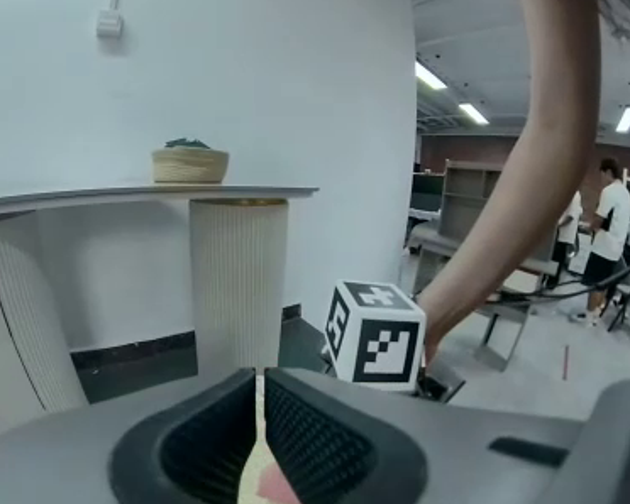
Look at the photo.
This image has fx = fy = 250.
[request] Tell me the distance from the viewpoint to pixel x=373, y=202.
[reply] 1675 mm.
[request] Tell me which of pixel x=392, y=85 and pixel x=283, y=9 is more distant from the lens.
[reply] Pixel x=392, y=85.
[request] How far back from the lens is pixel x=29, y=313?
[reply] 321 mm.
